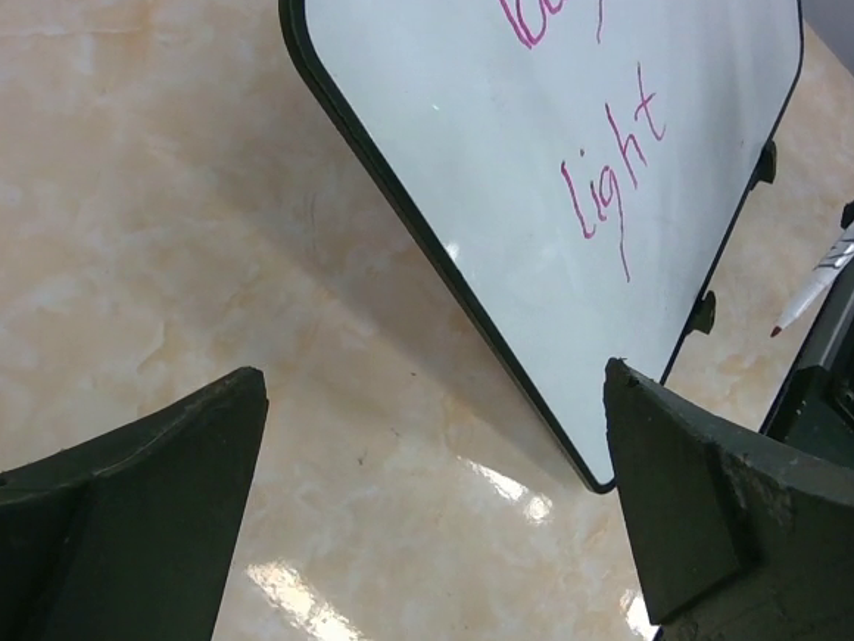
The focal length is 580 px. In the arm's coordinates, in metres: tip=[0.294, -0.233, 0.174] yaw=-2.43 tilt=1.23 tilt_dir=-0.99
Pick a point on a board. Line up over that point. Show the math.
Board: at (561, 114)
Where the gripper would land: (324, 442)
Gap right in the picture ≈ 0.068 m
Gap up in the picture ≈ 0.123 m
Picture right, in the arm's axes = (cos(yaw), sin(yaw)) = (cos(-2.43), sin(-2.43)) = (-0.757, -0.653)
Picture up, in the arm's axes = (-sin(yaw), cos(yaw)) = (0.653, -0.757)
Move = gap right * picture right + gap up * picture up = 0.068 * (-0.757, -0.653) + 0.123 * (0.653, -0.757) = (0.029, -0.138) m
Target = tip + move = (0.294, -0.233) + (0.029, -0.138) = (0.323, -0.371) m
Length of the move = sqrt(0.029^2 + (-0.138)^2) = 0.141 m
Already lined up (within 0.02 m)? 0.141 >= 0.02, so no
